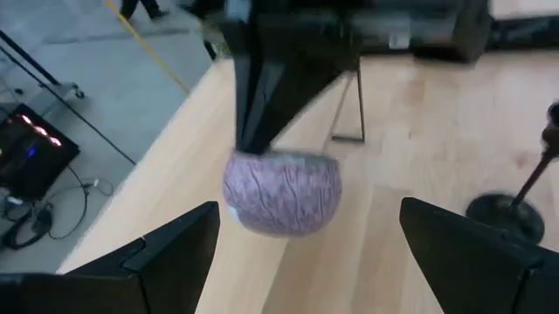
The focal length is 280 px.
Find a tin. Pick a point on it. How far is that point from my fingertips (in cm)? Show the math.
Where the fingertips would meet: pixel (307, 209), depth: about 11.0 cm
Tin: pixel (281, 189), depth: about 12.0 cm
Ahead = object depth - fingertip depth = 12.0 - 11.0 = 1.0 cm
Right of the fingertips: about -1.0 cm
Down from the fingertips: about -0.6 cm
Distance = sqrt(ahead^2 + right^2 + down^2) = sqrt(1.0^2 + (-1.0)^2 + (-0.6)^2) = 1.5 cm
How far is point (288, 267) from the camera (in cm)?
34.2
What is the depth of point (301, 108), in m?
0.161
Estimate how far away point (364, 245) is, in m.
0.334
